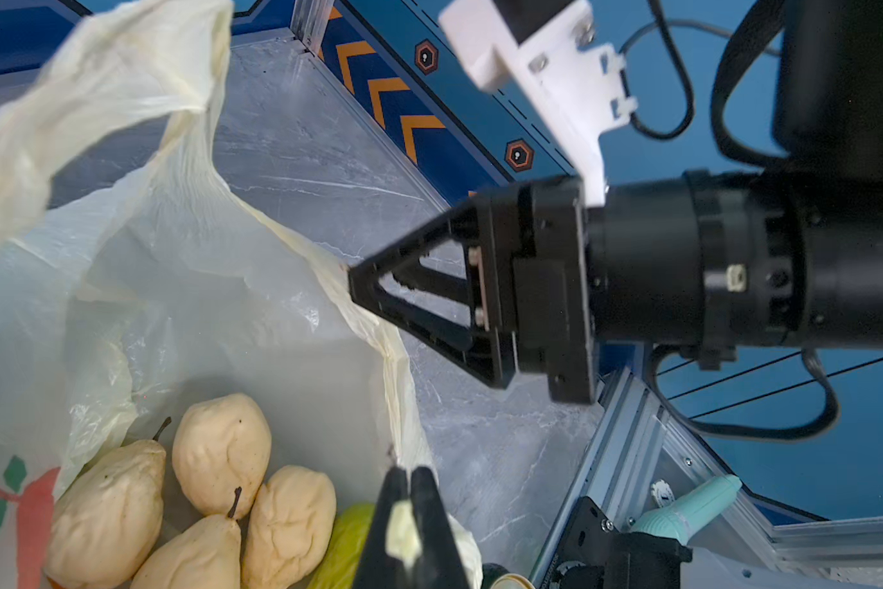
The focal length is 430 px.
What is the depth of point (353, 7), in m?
0.69
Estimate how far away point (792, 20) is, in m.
0.12
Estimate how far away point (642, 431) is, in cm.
58.8
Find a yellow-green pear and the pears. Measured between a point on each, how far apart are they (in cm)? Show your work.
Yellow-green pear: at (342, 562), depth: about 28.8 cm
Pears: at (208, 469), depth: about 29.0 cm
Difference in the image plane: about 10.7 cm
Depth difference = 29.0 - 28.8 = 0.2 cm
Straight-line distance = sqrt(difference in the image plane^2 + depth difference^2) = sqrt(10.7^2 + 0.2^2) = 10.7 cm
